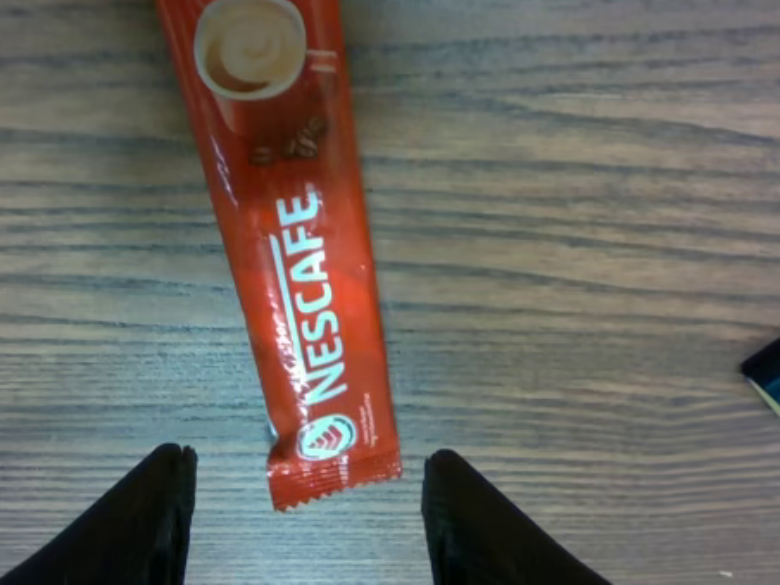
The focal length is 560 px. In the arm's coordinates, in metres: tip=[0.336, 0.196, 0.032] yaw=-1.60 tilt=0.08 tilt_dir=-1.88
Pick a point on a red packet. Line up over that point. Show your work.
Red packet: at (251, 14)
Spot straight below the gripper: (303, 385)
Gap right in the picture ≈ -0.008 m
Gap up in the picture ≈ 0.071 m
Picture right, in the arm's axes = (cos(yaw), sin(yaw)) = (cos(-1.60), sin(-1.60)) = (-0.029, -1.000)
Picture up, in the arm's axes = (-sin(yaw), cos(yaw)) = (1.000, -0.029)
Move = gap right × picture right + gap up × picture up = -0.008 × (-0.029, -1.000) + 0.071 × (1.000, -0.029) = (0.071, 0.006) m
New position = tip + move = (0.336, 0.196) + (0.071, 0.006) = (0.407, 0.202) m
Length of the move = √(0.071² + 0.006²) = 0.071 m
Lined up before moving (within 0.02 m)? 0.071 ≥ 0.02, so no
